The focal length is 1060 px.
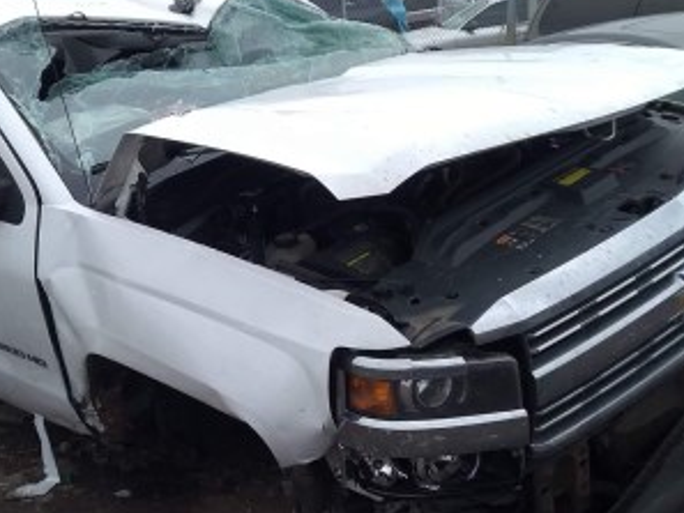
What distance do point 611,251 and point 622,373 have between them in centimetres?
32

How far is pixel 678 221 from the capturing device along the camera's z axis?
298 centimetres

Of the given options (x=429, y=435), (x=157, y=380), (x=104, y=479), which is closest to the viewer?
(x=429, y=435)

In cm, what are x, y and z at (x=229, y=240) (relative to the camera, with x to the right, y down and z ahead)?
(-32, -5, 302)

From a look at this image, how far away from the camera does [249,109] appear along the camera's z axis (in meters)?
3.08

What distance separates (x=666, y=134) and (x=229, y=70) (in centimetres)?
156

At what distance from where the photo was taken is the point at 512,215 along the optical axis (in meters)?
3.01

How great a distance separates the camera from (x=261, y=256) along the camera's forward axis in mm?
2918

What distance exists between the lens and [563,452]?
263 cm

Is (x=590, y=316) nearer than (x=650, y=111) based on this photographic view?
Yes

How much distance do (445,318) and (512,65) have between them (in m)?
1.47

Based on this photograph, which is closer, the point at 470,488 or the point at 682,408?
the point at 470,488

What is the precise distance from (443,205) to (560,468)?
31.5 inches

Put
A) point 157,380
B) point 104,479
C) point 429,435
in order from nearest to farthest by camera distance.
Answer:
1. point 429,435
2. point 157,380
3. point 104,479

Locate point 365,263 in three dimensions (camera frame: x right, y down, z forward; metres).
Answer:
(0.06, 0.02, 2.80)

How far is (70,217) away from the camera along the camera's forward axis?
10.4ft

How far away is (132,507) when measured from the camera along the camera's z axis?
3805 mm

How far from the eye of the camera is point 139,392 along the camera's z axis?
10.9ft

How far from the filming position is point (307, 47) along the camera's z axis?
178 inches

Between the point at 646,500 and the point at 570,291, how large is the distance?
0.55 meters

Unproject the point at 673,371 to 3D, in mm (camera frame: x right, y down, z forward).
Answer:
(880, 311, 2950)

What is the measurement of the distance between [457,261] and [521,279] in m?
0.21

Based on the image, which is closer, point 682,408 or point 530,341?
point 530,341
